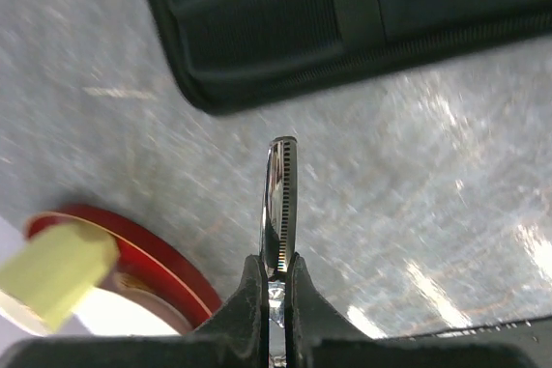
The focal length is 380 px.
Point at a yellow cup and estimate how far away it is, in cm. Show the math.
Position in the image: (37, 290)
Edges: (26, 246), (79, 299)
Size in the image = √((79 - 26)² + (299 - 246)²) = 75 px
Real size ≈ 7.3 cm
Distance = focal length × real size / size in the image = 380 × 7.3 / 75 = 37.0 cm
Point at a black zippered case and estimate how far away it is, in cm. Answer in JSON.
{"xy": [249, 42], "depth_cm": 19.7}
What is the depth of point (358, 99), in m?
0.218
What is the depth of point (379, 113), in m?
0.218
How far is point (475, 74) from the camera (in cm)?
18.6
